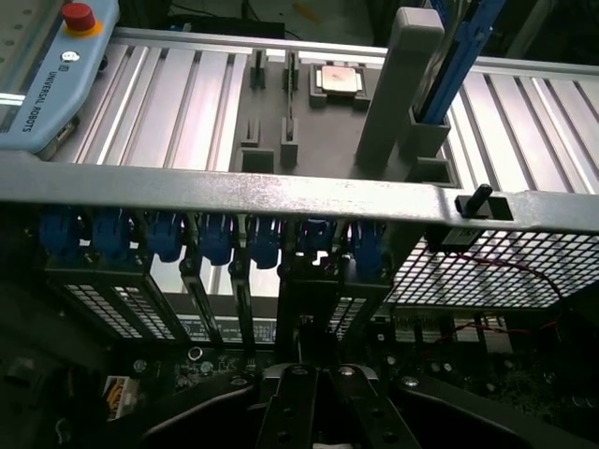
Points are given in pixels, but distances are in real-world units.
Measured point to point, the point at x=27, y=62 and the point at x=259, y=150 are 268 millimeters apart.
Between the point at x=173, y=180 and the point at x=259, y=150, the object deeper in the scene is the point at x=259, y=150.
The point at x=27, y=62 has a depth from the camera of 364 millimeters.
